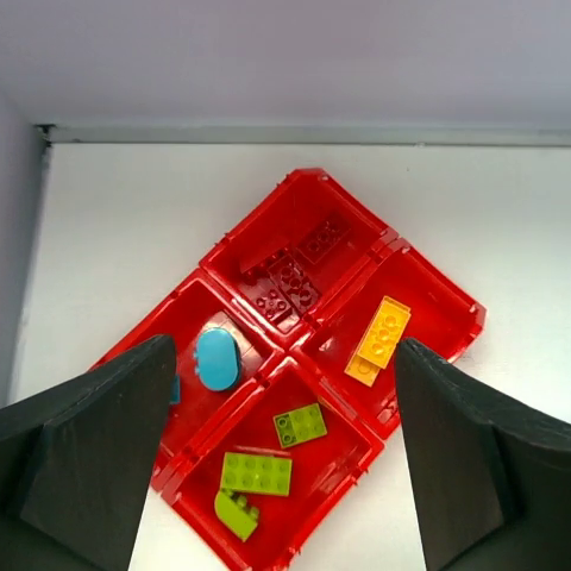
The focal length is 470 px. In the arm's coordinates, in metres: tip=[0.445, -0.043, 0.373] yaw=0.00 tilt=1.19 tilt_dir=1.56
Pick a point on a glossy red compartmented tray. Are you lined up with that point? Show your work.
Glossy red compartmented tray: at (296, 282)
Spot straight below the gripper: (281, 409)
Error right in the picture ≈ 0.014 m
Error up in the picture ≈ 0.136 m
Picture right, in the arm's axes = (cos(yaw), sin(yaw)) = (cos(0.00), sin(0.00)) = (1.000, 0.000)
Picture up, in the arm's axes = (-sin(yaw), cos(yaw)) = (0.000, 1.000)
Move = error right × picture right + error up × picture up = 0.014 × (1.000, 0.000) + 0.136 × (0.000, 1.000) = (0.014, 0.136) m
Goal = tip + move = (0.445, -0.043) + (0.014, 0.136) = (0.459, 0.093) m
Length of the move = √(0.014² + 0.136²) = 0.137 m
Lined up (within 0.02 m)? 0.137 ≥ 0.02, so no
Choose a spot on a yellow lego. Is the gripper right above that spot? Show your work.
Yellow lego: at (381, 338)
Spot straight below the gripper: (281, 409)
Error right in the picture ≈ 0.100 m
Error up in the picture ≈ 0.071 m
Picture right, in the arm's axes = (cos(yaw), sin(yaw)) = (cos(0.00), sin(0.00)) = (1.000, 0.000)
Picture up, in the arm's axes = (-sin(yaw), cos(yaw)) = (0.000, 1.000)
Move = error right × picture right + error up × picture up = 0.100 × (1.000, 0.000) + 0.071 × (0.000, 1.000) = (0.100, 0.071) m
Goal = tip + move = (0.445, -0.043) + (0.100, 0.071) = (0.545, 0.028) m
Length of the move = √(0.100² + 0.071²) = 0.123 m
Lined up (within 0.02 m)? 0.123 ≥ 0.02, so no
